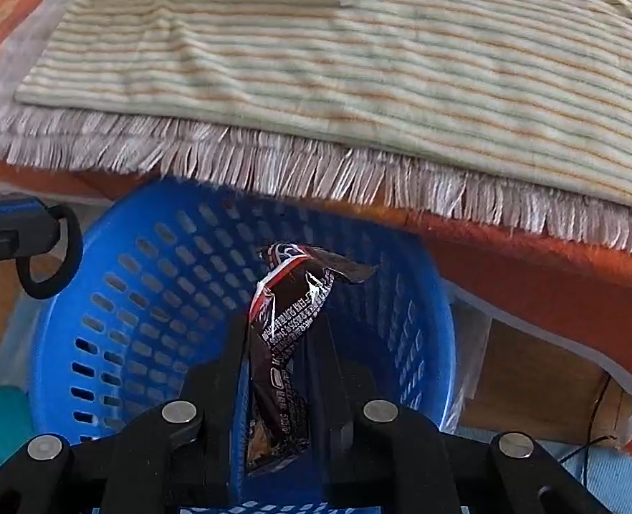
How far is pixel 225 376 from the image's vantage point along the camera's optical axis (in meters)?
0.088

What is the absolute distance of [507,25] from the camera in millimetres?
198

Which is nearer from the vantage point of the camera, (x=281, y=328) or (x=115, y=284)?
(x=281, y=328)

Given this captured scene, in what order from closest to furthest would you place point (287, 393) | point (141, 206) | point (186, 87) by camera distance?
point (287, 393), point (186, 87), point (141, 206)

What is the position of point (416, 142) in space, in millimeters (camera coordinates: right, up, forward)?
(43, 48, 180)

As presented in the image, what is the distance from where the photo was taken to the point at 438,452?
0.068 metres

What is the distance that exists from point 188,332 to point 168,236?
4.88 inches

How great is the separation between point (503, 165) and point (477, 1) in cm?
11.2

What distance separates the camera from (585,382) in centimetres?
39.6

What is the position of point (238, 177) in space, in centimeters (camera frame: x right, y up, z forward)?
(-3.5, 3.6, 19.7)

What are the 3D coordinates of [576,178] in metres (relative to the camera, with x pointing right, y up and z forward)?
(0.112, 0.031, 0.163)

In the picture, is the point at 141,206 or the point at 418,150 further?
the point at 141,206

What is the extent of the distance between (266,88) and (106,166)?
0.310 ft

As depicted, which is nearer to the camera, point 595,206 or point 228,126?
point 595,206

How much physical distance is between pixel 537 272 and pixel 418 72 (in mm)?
113

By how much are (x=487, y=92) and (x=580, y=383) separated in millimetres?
360

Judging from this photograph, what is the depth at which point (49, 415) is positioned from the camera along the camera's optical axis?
0.729 feet

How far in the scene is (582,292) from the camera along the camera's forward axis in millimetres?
198

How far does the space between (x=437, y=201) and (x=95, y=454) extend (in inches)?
6.01

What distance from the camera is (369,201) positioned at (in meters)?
0.182

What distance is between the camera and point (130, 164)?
20.7 centimetres

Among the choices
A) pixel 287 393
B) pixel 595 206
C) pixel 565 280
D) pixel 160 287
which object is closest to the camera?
pixel 287 393

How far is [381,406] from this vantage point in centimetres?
8.2
